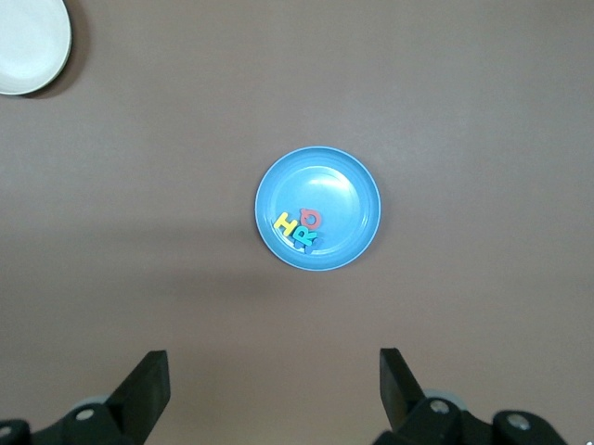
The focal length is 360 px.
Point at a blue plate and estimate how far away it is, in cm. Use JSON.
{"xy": [339, 190], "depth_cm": 57.8}
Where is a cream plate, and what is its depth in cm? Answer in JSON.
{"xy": [28, 41], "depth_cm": 57.0}
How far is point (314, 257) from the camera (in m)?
0.59
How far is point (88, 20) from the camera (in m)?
0.57
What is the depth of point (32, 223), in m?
0.61
